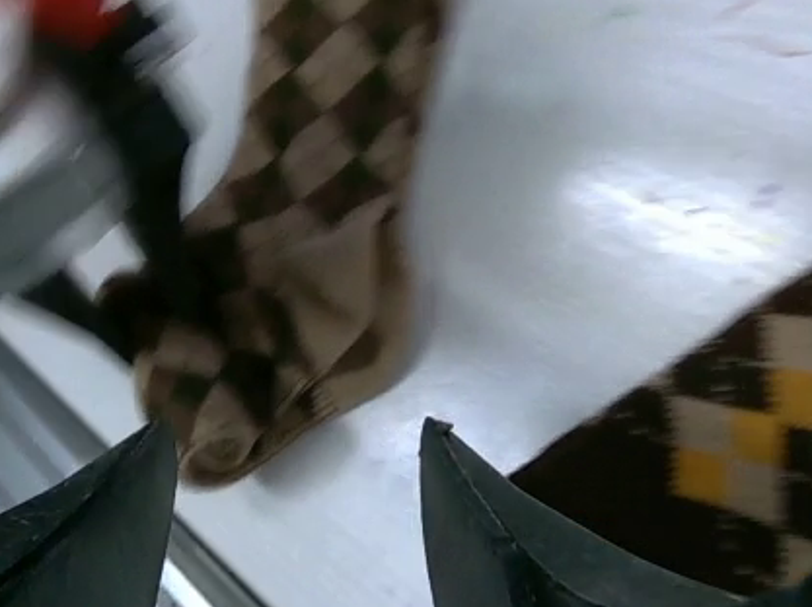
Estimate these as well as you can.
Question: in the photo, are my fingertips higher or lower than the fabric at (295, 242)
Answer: lower

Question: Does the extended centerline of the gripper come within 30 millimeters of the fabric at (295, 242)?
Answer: no

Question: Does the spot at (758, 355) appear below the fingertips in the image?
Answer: no

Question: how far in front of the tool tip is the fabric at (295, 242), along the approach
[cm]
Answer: 10.5

